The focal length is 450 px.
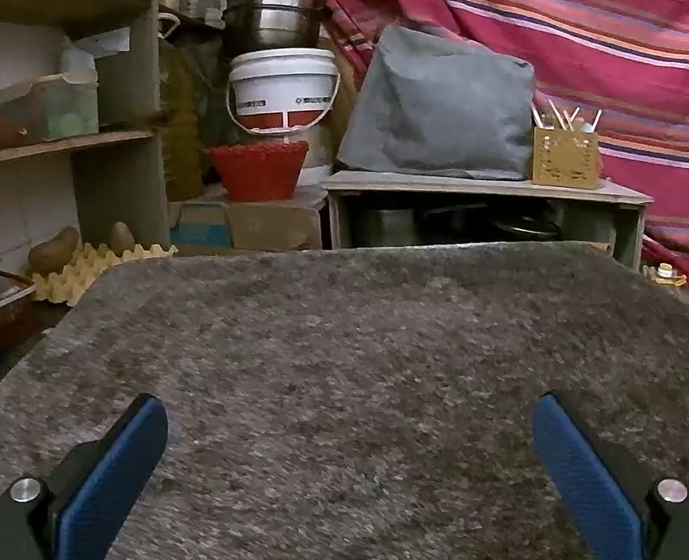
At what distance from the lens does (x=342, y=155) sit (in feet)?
3.881

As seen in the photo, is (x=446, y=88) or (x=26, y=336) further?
(x=446, y=88)

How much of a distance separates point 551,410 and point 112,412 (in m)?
0.304

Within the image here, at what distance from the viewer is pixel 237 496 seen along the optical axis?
0.227 metres

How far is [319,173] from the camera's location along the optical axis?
1.183 meters

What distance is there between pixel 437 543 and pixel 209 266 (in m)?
0.469

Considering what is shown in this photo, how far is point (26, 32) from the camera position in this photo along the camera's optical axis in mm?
660

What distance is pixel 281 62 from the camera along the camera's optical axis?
1047mm

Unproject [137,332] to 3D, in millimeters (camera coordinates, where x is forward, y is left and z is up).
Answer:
(414, 208, -54)

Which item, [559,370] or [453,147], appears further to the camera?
[453,147]

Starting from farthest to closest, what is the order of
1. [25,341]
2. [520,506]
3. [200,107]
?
1. [200,107]
2. [25,341]
3. [520,506]

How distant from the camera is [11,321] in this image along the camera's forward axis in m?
0.547

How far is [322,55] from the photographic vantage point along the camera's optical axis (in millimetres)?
1088

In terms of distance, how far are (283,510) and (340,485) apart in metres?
0.036

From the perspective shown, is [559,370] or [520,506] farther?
[559,370]

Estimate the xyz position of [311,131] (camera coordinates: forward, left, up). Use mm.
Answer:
(1143, 87, 394)

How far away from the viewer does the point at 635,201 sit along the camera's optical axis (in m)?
0.843

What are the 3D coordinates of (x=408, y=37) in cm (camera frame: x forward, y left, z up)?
(99.4, -16.1, 60.8)

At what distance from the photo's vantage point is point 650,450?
223 millimetres

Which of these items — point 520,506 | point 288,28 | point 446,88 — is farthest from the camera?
point 288,28

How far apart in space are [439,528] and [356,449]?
0.080 m

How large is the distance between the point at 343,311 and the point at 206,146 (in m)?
0.937

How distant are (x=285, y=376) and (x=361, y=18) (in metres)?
1.241
